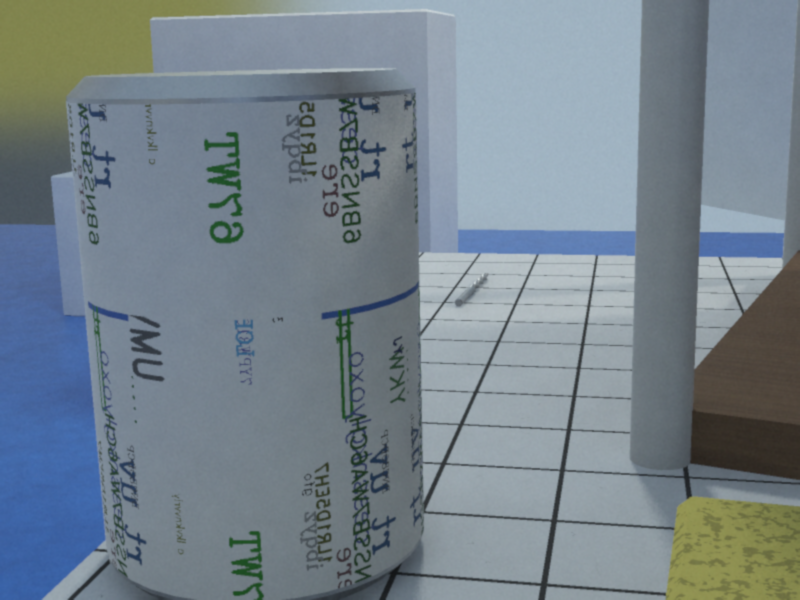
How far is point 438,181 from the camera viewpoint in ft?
6.864

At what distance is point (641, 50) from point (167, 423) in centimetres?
15.5

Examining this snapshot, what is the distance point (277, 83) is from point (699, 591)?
4.51 inches

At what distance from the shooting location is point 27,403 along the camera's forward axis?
2510 mm

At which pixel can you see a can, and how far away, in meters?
(253, 326), 0.206 meters

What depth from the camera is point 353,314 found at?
0.702 ft

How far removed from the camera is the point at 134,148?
20.2 centimetres

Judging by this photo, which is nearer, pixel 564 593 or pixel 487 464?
pixel 564 593

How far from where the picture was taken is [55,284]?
12.626 ft

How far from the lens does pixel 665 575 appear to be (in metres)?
0.236

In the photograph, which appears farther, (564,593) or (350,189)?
(564,593)

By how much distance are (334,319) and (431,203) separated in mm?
1822

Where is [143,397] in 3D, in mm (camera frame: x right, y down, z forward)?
(-51, 19, 215)

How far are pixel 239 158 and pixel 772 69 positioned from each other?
199.53 inches

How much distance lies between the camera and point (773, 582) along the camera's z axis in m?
0.159

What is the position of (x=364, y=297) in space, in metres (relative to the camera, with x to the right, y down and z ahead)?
(-0.007, -0.001, 0.215)

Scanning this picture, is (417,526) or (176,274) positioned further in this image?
(417,526)

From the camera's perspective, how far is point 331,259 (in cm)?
20.9
